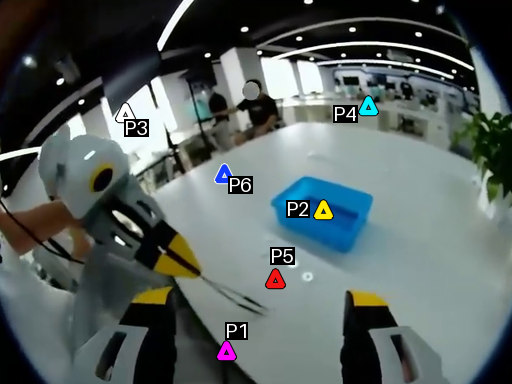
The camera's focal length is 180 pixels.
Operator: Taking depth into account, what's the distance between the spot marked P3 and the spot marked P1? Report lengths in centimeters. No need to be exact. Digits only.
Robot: 454
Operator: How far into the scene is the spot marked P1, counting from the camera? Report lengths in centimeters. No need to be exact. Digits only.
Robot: 16
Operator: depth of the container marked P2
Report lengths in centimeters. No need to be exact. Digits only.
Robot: 36
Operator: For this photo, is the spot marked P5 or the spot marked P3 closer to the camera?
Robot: spot marked P5
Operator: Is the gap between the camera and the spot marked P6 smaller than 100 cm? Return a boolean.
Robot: True
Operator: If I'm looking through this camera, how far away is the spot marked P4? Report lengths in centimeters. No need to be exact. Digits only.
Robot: 190
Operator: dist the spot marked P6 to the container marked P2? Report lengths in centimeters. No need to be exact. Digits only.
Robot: 43
